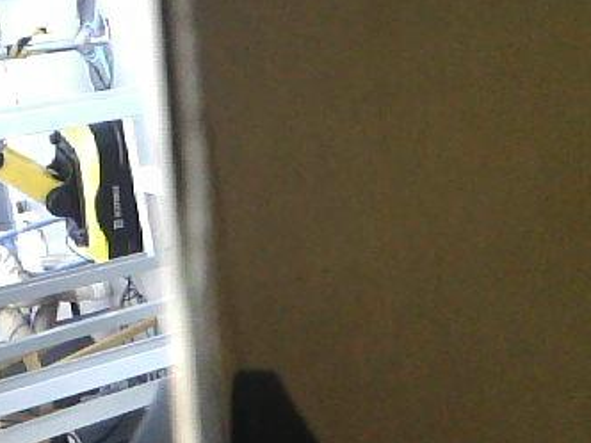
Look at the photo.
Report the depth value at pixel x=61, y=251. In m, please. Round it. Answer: Pixel x=61, y=251 sits about 4.1 m away.
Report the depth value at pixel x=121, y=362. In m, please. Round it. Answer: Pixel x=121, y=362 sits about 1.9 m away.
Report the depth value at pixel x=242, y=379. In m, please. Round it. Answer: Pixel x=242, y=379 sits about 0.1 m away.
